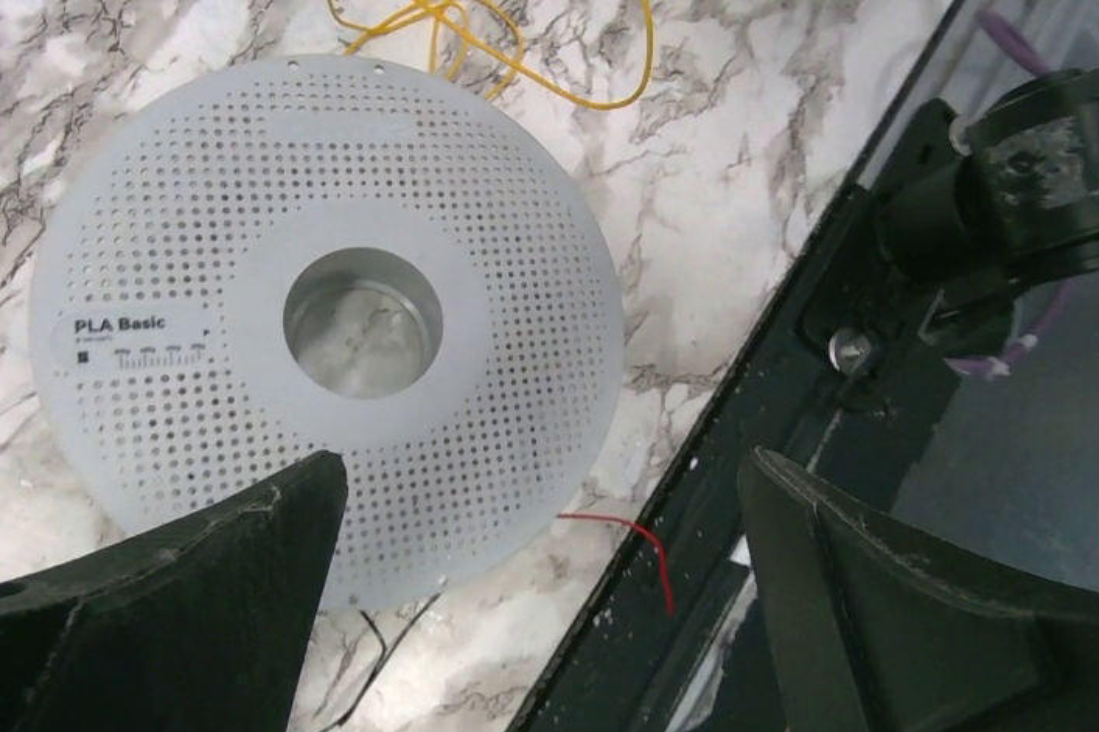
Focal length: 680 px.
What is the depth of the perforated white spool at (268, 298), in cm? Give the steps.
Real size: about 19.8 cm
Edge pixels: (54, 216), (606, 429)
Size in pixels = sqrt((606 - 54)^2 + (429 - 216)^2) = 592 px
Depth = focal length * real size / size in pixels = 680 * 19.8 / 592 = 22.7 cm
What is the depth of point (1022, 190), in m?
0.295
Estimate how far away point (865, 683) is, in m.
0.088
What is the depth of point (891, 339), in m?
0.393
